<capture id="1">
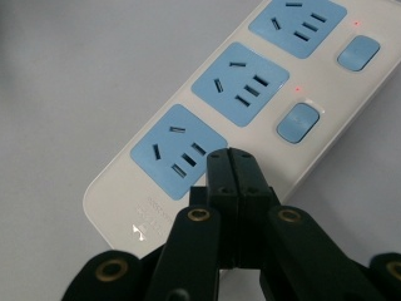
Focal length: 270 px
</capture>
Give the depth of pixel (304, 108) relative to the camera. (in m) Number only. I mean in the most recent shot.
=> 0.115
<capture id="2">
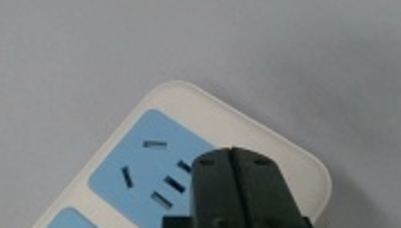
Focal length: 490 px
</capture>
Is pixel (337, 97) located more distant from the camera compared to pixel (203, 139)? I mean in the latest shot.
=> Yes.
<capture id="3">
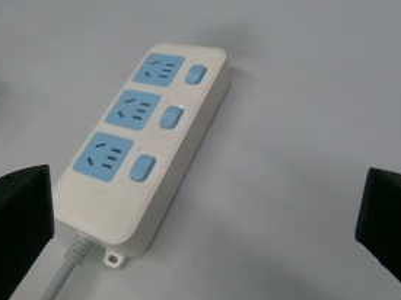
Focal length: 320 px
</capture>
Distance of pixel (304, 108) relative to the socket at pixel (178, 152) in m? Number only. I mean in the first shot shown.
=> 0.057
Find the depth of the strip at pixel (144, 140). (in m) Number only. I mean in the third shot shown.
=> 0.212
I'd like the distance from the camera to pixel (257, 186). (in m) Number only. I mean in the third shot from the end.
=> 0.076
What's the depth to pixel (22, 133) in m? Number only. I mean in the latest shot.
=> 0.284
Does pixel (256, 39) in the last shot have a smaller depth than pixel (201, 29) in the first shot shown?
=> No.
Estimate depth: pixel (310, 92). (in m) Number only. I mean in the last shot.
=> 0.246
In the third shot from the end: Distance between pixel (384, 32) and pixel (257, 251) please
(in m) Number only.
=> 0.112
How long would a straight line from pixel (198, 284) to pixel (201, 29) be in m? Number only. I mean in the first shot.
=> 0.166
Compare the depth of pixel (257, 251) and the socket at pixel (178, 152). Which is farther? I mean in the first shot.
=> socket at pixel (178, 152)
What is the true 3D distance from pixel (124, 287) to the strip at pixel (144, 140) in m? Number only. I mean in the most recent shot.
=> 0.094
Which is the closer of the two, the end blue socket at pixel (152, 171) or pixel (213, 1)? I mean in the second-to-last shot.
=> end blue socket at pixel (152, 171)
